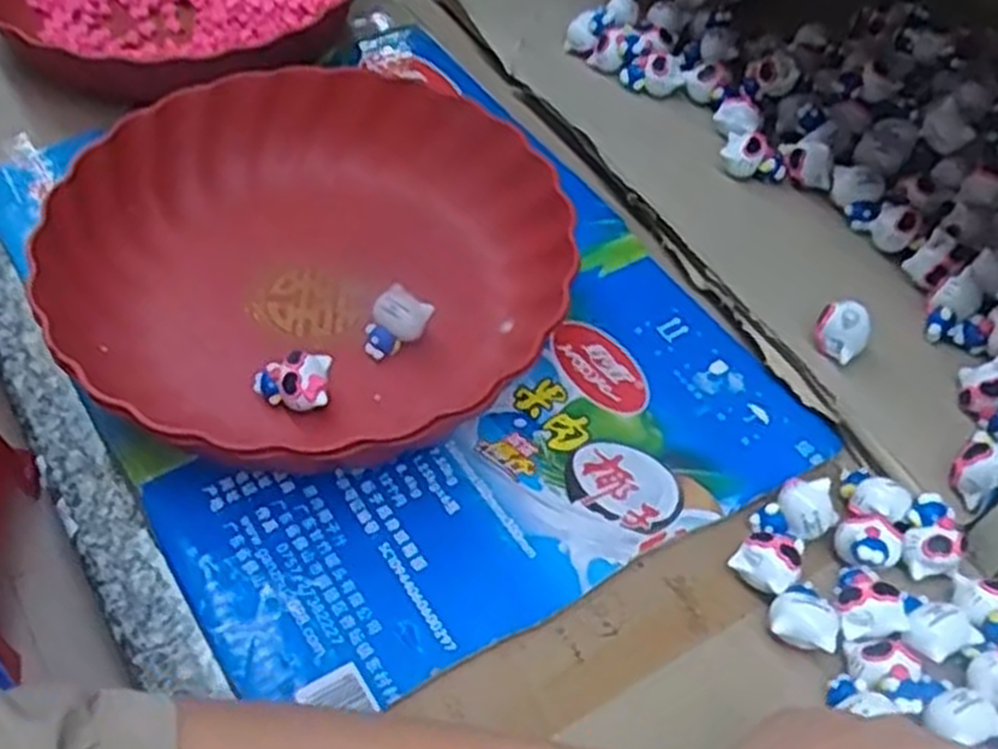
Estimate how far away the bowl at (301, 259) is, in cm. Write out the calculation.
Endpoints: (28, 269), (577, 269)
Physical size ≈ 26.5 cm
Apparent size = 577 - 28 = 549 px
Focal length ≈ 940 px
Distance = focal length · physical size / apparent size = 940 · 26.5 / 549 = 45.4 cm
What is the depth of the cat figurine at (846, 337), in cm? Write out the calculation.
Endpoints: (844, 299), (844, 367)
Physical size ≈ 3.1 cm
Apparent size = 367 - 299 = 68 px
Distance = focal length · physical size / apparent size = 940 · 3.1 / 68 = 42.9 cm
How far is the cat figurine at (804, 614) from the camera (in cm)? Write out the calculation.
Endpoints: (768, 619), (839, 619)
Physical size ≈ 2.9 cm
Apparent size = 839 - 768 = 71 px
Distance = focal length · physical size / apparent size = 940 · 2.9 / 71 = 38.4 cm
